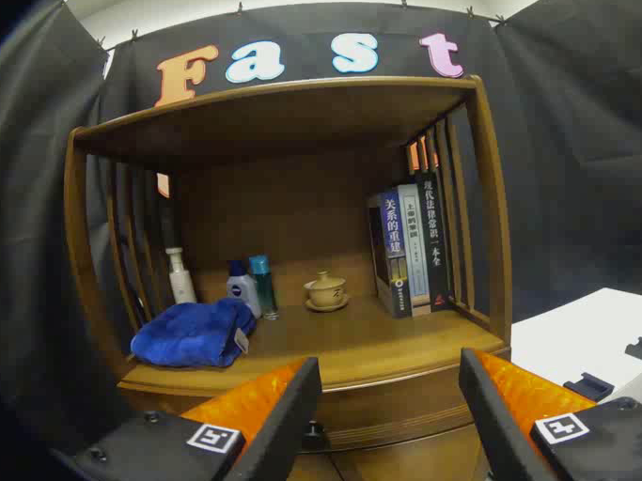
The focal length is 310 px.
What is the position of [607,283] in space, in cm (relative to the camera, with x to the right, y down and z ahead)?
(110.3, 20.9, 80.6)

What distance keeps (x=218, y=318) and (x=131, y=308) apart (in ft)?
0.527

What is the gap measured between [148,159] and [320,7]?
1.092m

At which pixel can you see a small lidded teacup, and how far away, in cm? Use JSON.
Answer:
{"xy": [326, 290], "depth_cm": 61.4}

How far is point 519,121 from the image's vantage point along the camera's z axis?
1029 millimetres

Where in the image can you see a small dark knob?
(314, 430)

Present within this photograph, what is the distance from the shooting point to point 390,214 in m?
0.509

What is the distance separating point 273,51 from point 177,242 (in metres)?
0.870

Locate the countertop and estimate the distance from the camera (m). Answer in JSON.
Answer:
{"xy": [377, 345], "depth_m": 0.430}

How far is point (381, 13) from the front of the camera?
0.969 m

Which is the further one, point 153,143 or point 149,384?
point 153,143

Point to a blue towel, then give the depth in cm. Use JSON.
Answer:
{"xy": [194, 333], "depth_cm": 42.0}

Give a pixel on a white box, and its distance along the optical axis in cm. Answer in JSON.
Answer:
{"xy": [602, 335], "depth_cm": 42.4}

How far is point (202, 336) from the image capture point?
406 mm

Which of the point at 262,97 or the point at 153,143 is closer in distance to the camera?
the point at 262,97

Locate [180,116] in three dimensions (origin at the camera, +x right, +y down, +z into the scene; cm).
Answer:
(-19.7, -18.2, 34.9)

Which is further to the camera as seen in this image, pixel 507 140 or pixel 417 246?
pixel 507 140

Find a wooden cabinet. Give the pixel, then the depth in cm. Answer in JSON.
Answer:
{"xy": [302, 194], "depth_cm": 70.1}

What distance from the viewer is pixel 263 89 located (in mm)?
324

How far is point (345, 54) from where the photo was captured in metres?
0.964

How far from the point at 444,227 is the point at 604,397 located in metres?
0.455

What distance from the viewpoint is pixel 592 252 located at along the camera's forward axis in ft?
2.878

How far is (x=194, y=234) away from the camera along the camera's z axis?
699 mm
